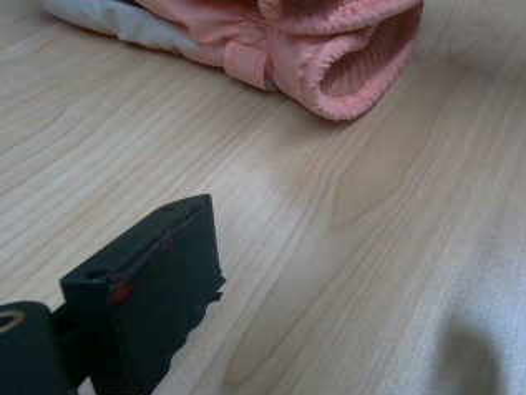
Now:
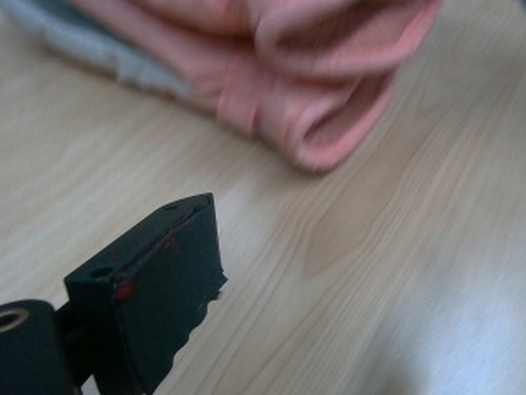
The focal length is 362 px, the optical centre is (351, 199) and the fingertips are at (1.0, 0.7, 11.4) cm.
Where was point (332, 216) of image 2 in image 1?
[360, 164]
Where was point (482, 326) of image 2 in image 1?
out of view
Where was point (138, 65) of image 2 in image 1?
[138, 20]
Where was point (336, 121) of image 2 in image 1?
[359, 66]
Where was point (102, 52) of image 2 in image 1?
[100, 8]
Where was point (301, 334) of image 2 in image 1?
[332, 292]
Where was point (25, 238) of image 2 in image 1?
[20, 198]
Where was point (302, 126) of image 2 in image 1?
[316, 79]
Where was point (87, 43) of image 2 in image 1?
[83, 2]
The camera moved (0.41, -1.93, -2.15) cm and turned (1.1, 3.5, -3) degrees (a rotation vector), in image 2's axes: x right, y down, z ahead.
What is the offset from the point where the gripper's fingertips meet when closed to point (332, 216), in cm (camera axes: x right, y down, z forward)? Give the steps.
Match in image 1: (360, 164)
Lens distortion: small
Without the rotation = (360, 164) rotated by (-1.1, -3.5, 3) degrees = (340, 171)
Parallax in y = 171 - 216 = -45 px
Pixels from centre = 171 - 199 = -28 px
Depth = (focal length * move down - pixels from centre * move ahead) / parallax = (362 * (-1.93) - (-28) * (-2.15)) / (-45) = (-698.66 - 60.2) / (-45) = -758.86 / (-45) = 16.9 cm
Right of the camera = (x - centre x) * depth / focal length = (332 - 351) * 16.9 / 362 = -0.9 cm
Down from the camera = (y - centre y) * depth / focal length = (216 - 199) * 16.9 / 362 = 0.8 cm
Offset = (right, down, depth) - fingertips = (-0.9, 0.8, 16.9) - (1.0, 0.7, 11.4) = (-1.9, 0.1, 5.5) cm
Between the fingers? no
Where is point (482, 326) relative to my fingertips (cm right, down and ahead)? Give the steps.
Match in image 1: out of view, so can't triangulate
Depth ~ 14.9 cm
Right of the camera = (x - centre x) * depth / focal length = (482 - 351) * 14.9 / 362 = 5.4 cm
Down from the camera = (y - centre y) * depth / focal length = (326 - 199) * 14.9 / 362 = 5.2 cm
Offset = (right, down, depth) - fingertips = (5.4, 5.2, 14.9) - (1.0, 0.7, 11.4) = (4.4, 4.5, 3.5) cm
Between the fingers? no
